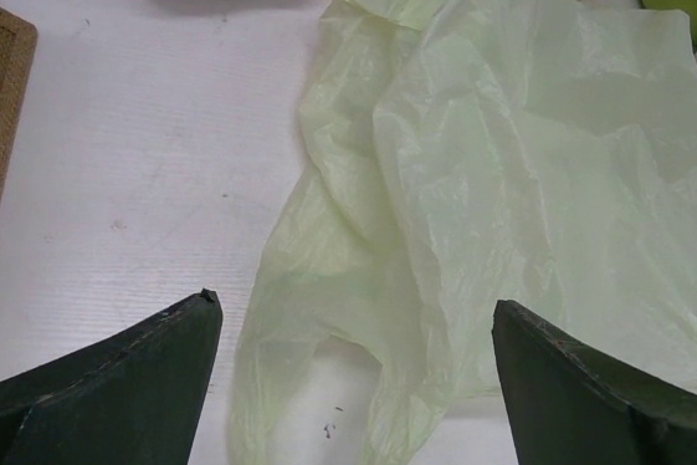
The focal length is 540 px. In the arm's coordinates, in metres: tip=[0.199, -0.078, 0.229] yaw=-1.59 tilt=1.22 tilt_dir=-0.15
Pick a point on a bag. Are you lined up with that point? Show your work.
Bag: at (519, 175)
Where the gripper would land if lowered straight down: (259, 367)
Gap right in the picture ≈ 0.138 m
Gap up in the picture ≈ 0.112 m
Picture right, in the arm's axes = (cos(yaw), sin(yaw)) = (cos(-1.59), sin(-1.59)) = (-0.019, -1.000)
Picture up, in the arm's axes = (-sin(yaw), cos(yaw)) = (1.000, -0.019)
Move = gap right × picture right + gap up × picture up = 0.138 × (-0.019, -1.000) + 0.112 × (1.000, -0.019) = (0.109, -0.140) m
New position = tip + move = (0.199, -0.078) + (0.109, -0.140) = (0.308, -0.218) m
Length of the move = √(0.109² + (-0.140)²) = 0.177 m
Lined up (within 0.02 m)? 0.177 ≥ 0.02, so no
